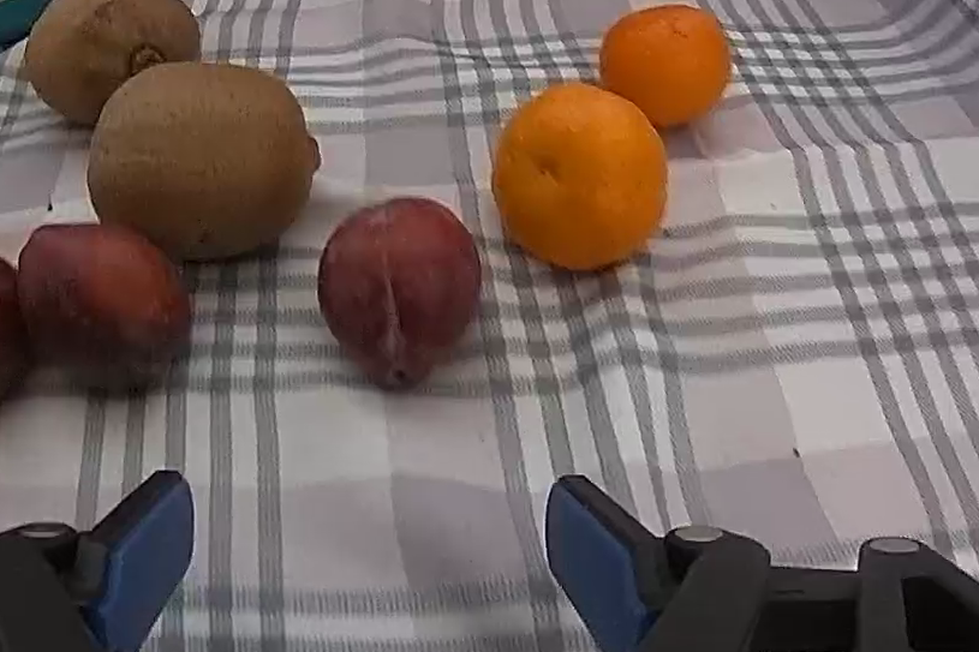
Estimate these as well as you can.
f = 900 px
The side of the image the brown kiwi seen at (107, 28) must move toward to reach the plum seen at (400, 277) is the right.
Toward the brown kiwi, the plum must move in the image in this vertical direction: up.
